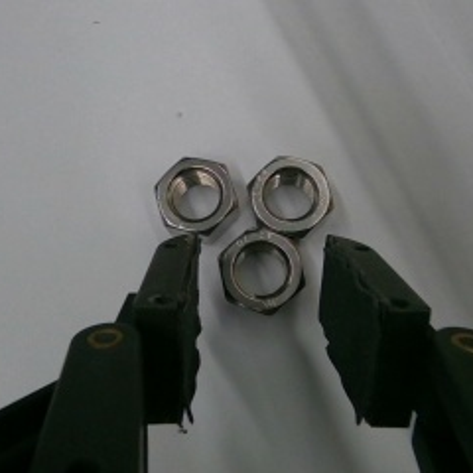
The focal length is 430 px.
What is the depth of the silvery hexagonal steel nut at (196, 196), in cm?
12.0
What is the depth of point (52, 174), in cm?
13.3
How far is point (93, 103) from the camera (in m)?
0.137
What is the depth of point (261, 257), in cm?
12.1
